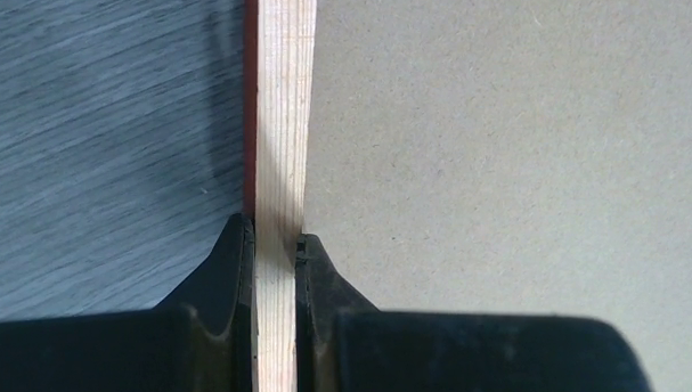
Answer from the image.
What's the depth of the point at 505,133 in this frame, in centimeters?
~17.0 cm.
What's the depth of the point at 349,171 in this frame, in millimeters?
~158 mm.
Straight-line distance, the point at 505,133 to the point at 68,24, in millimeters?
~136 mm.
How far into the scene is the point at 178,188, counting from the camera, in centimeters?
~14.4 cm.
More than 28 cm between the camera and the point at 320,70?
No.
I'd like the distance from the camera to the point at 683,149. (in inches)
~8.1 in.
